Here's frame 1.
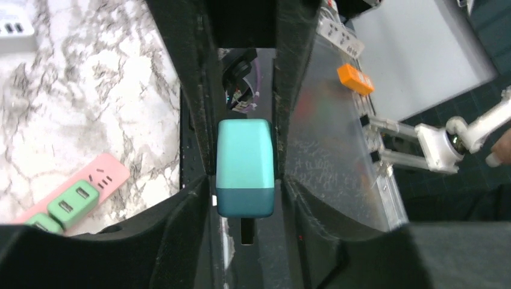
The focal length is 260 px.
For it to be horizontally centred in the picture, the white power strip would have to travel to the right.
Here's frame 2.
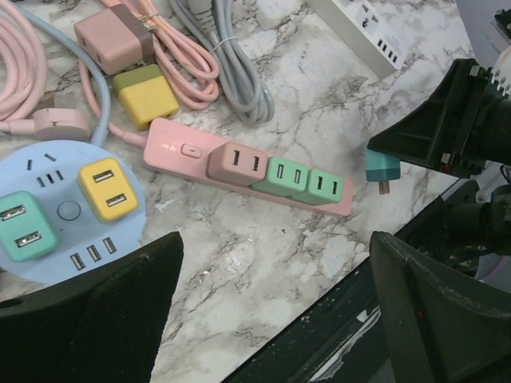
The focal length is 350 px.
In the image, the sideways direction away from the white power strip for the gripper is left.
